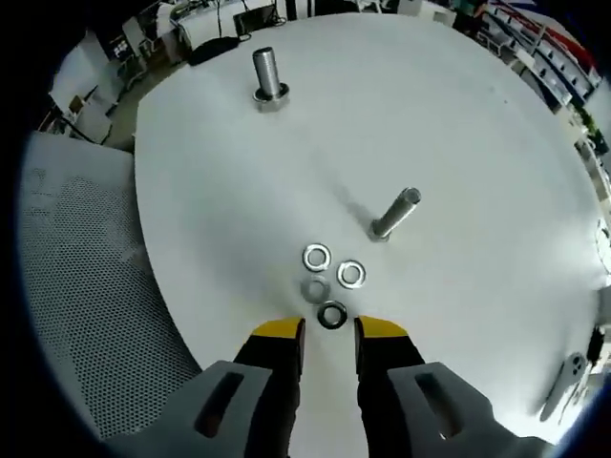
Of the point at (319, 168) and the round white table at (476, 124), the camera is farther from the round white table at (476, 124).
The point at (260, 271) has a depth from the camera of 5 inches.
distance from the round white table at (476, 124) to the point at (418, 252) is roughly 8 inches
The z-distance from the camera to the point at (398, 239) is 5 inches.
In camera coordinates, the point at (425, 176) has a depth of 6 inches.
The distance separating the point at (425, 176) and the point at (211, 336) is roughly 8 inches.
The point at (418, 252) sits 5 inches from the camera.
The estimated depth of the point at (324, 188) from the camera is 6 inches.
